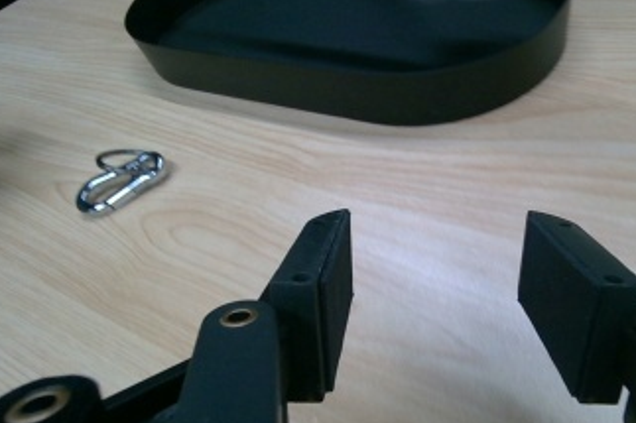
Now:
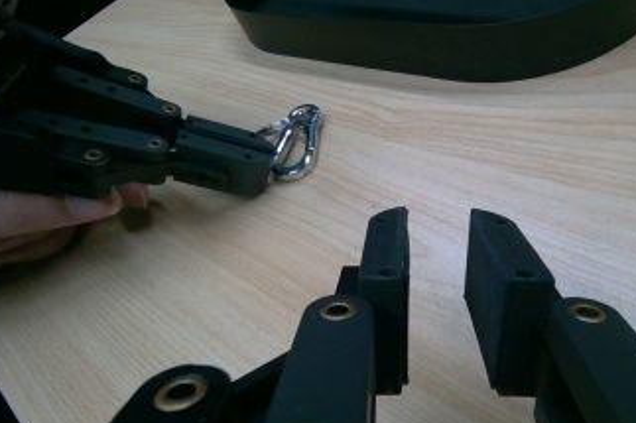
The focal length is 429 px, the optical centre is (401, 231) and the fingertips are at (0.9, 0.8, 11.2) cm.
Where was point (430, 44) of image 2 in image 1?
[350, 88]
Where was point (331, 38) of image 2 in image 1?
[247, 76]
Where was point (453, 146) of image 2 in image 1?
[376, 193]
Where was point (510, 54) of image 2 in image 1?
[428, 100]
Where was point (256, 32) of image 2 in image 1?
[164, 64]
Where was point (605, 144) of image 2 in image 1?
[518, 191]
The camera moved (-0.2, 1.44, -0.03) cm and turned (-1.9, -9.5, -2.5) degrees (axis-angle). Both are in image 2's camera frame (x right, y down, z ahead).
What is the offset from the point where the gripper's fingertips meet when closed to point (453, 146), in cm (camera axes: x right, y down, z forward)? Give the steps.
Same point in image 1: (376, 193)
Lens distortion: small
Without the rotation = (376, 193) rotated by (1.9, 9.5, 2.5) degrees = (449, 179)
Disparity in y = 179 - 146 = 33 px
Pixels from centre = 179 - 231 = -52 px
Depth = (focal length * move down - pixels from centre * move ahead) / disparity = (429 * 1.44 - (-52) * (-0.03)) / 33 = (617.76 - 1.56) / 33 = 616.2 / 33 = 18.7 cm
Right of the camera = (x - centre x) * depth / focal length = (453 - 401) * 18.7 / 429 = 2.3 cm
Down from the camera = (y - centre y) * depth / focal length = (146 - 231) * 18.7 / 429 = -3.7 cm
Offset = (right, down, depth) - fingertips = (2.3, -3.7, 18.7) - (0.9, 0.8, 11.2) = (1.4, -4.5, 7.5) cm
Would the fingertips close on that exact spot? no
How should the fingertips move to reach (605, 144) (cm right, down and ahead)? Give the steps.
Same point in image 1: (518, 191)
Lens distortion: small
Without the rotation = (518, 191) rotated by (1.9, 9.5, 2.5) degrees = (602, 181)
Disparity in y = 181 - 144 = 37 px
Pixels from centre = 181 - 231 = -50 px
Depth = (focal length * move down - pixels from centre * move ahead) / disparity = (429 * 1.44 - (-50) * (-0.03)) / 37 = (617.76 - 1.5) / 37 = 616.26 / 37 = 16.7 cm
Right of the camera = (x - centre x) * depth / focal length = (605 - 401) * 16.7 / 429 = 7.9 cm
Down from the camera = (y - centre y) * depth / focal length = (144 - 231) * 16.7 / 429 = -3.4 cm
Offset = (right, down, depth) - fingertips = (7.9, -3.4, 16.7) - (0.9, 0.8, 11.2) = (7.0, -4.2, 5.5) cm
Would the fingertips close on that exact spot? no
